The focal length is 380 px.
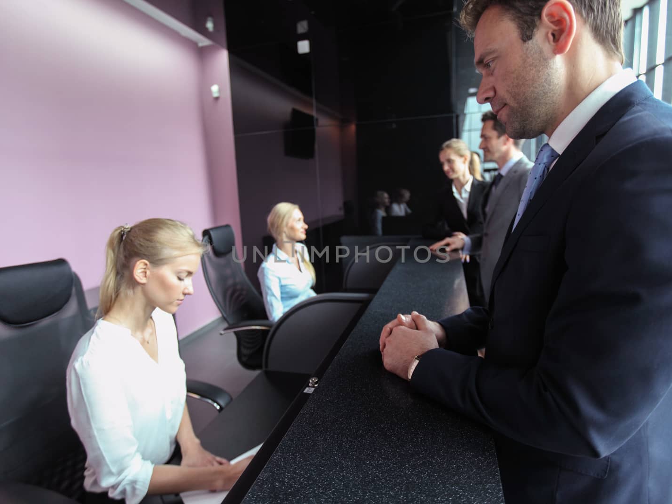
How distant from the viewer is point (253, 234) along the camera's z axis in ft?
14.7

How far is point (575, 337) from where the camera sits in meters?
0.52

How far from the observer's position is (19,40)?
2493 millimetres

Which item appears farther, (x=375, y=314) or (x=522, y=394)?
(x=375, y=314)

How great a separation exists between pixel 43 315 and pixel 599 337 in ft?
5.31

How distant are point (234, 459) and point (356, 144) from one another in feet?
11.2

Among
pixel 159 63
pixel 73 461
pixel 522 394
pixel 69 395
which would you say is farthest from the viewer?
pixel 159 63

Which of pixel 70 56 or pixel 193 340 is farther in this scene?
pixel 193 340

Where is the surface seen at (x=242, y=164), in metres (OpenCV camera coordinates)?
(-1.08, -1.00, 4.37)

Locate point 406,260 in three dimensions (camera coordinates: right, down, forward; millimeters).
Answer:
(464, 53, 2506)

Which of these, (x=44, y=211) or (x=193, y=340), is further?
(x=193, y=340)

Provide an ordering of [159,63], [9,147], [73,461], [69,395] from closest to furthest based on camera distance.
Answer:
[69,395] < [73,461] < [9,147] < [159,63]

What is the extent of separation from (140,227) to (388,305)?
93 centimetres

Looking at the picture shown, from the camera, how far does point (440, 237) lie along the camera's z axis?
3.25 m

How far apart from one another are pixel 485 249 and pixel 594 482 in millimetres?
1897

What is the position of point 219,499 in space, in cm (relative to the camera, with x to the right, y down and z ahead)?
(-32, 69, 106)

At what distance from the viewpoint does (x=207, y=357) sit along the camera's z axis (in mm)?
3659

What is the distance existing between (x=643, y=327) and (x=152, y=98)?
4.07m

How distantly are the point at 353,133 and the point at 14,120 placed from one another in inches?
111

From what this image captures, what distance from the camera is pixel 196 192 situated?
4251 mm

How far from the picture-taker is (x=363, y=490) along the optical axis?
21.6 inches

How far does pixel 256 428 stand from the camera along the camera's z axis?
1.46 m

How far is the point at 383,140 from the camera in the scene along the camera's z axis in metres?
4.00
